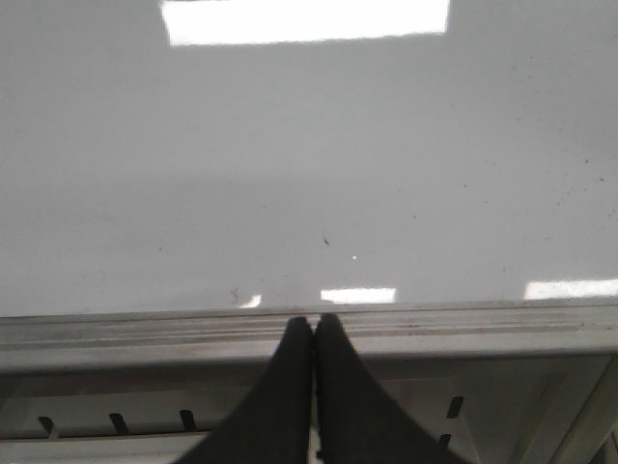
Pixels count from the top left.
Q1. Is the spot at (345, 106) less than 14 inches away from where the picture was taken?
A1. Yep

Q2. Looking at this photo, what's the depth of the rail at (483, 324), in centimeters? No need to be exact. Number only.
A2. 17

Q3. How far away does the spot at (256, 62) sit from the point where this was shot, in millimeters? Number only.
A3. 195

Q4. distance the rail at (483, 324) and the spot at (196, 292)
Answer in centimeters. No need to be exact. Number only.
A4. 11

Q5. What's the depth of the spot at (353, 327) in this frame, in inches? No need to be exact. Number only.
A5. 7

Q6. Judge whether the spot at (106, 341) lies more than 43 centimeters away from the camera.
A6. Nope

